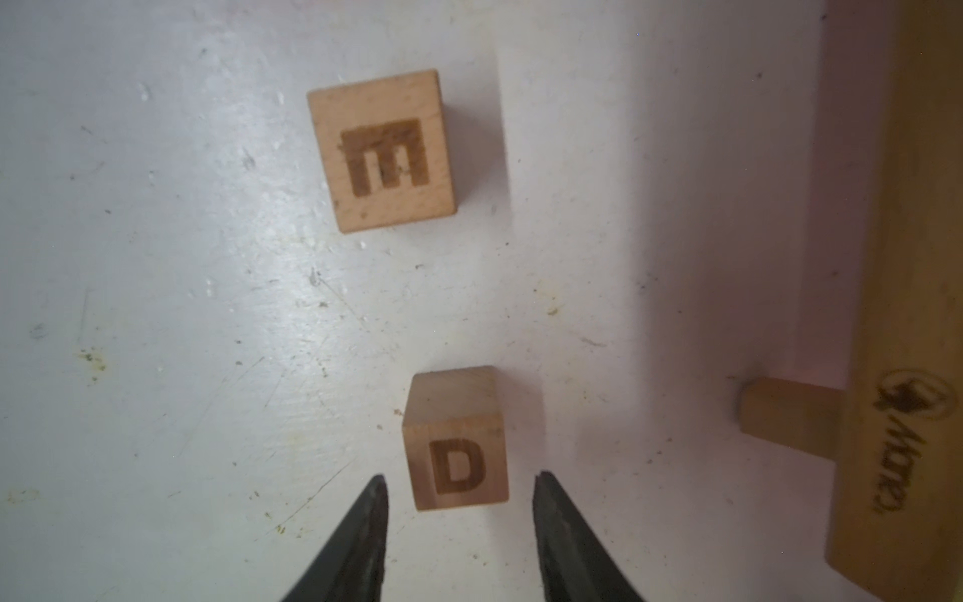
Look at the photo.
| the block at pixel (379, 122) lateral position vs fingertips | 21 mm to the left |
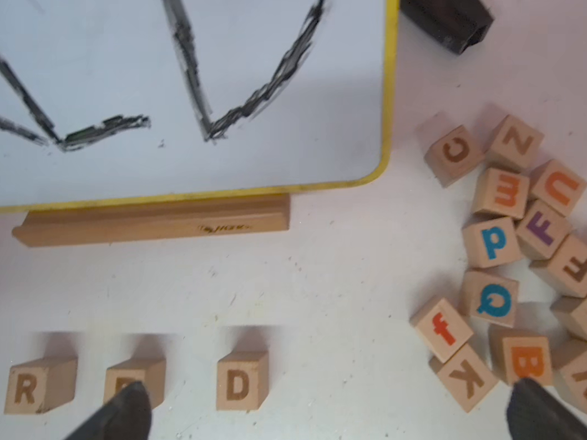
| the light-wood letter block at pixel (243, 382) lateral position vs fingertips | 66 mm to the left |
